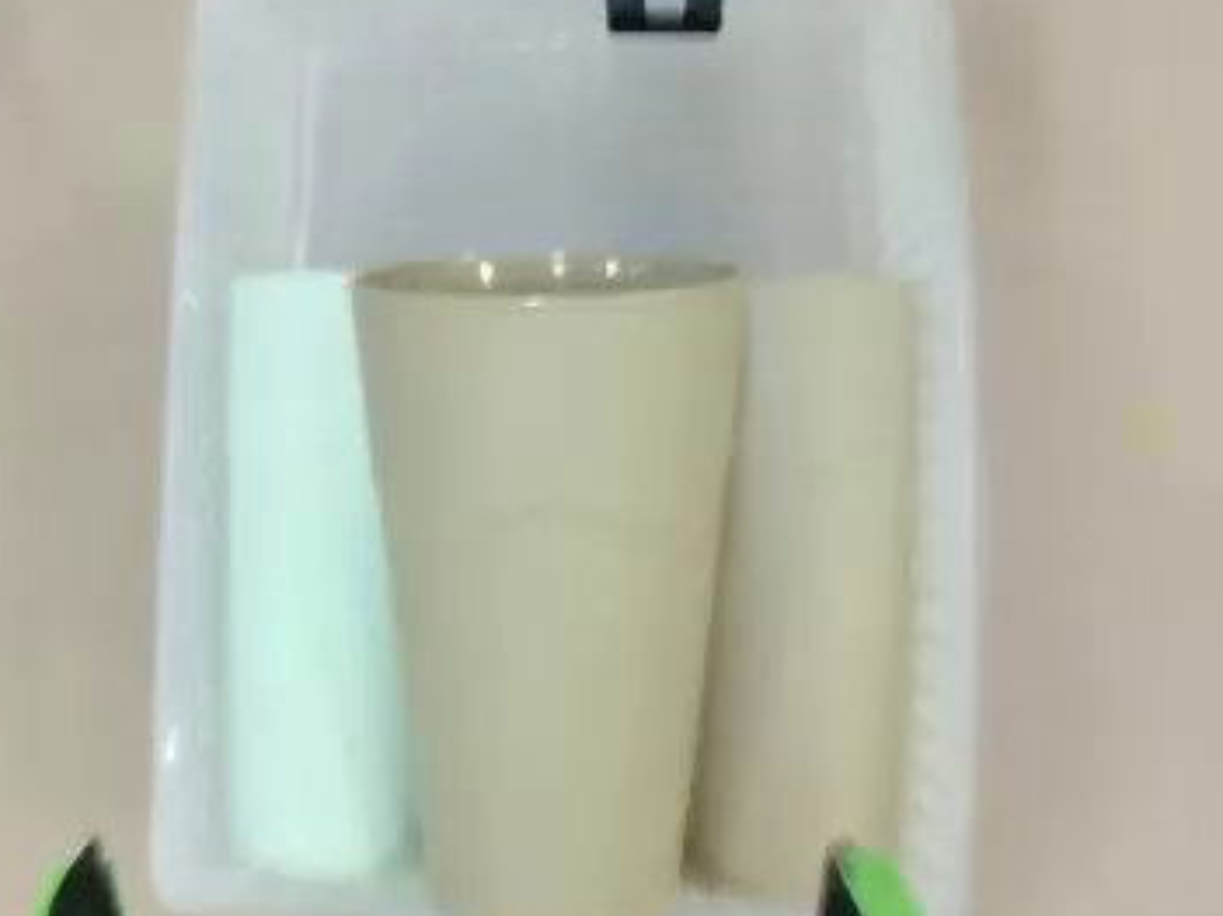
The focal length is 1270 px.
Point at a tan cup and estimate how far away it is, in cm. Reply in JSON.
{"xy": [548, 395], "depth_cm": 23.9}
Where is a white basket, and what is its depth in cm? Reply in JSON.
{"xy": [409, 88], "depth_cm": 44.3}
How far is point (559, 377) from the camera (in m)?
0.238
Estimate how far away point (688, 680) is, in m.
0.276
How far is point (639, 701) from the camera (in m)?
0.265
